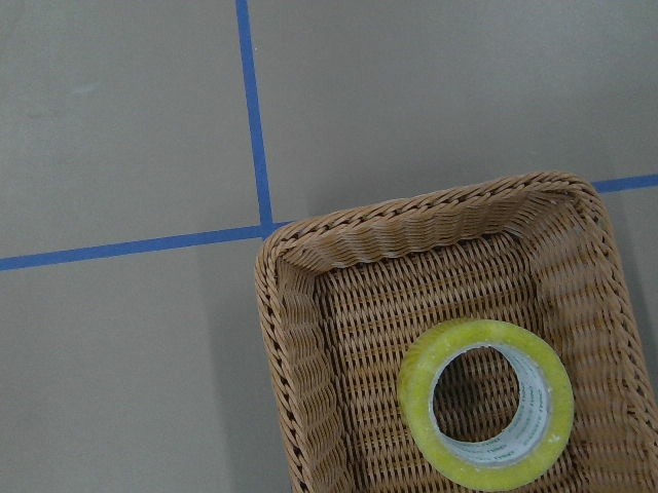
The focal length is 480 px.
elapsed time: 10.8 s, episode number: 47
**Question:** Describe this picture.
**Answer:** A roll of yellowish tape lies in a woven basket on a grey surface marked with crossing blue lines.

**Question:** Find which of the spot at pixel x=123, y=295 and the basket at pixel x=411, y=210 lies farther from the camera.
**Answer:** The spot at pixel x=123, y=295

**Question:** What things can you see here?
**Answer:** A basket, a roll of tape, and a grey surface with blue lines

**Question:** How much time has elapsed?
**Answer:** The elapsed time is 10.8 s.

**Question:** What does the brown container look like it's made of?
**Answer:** Woven wicker or rattan-like strands

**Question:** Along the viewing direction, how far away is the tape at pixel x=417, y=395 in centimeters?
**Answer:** 32.2 centimetres

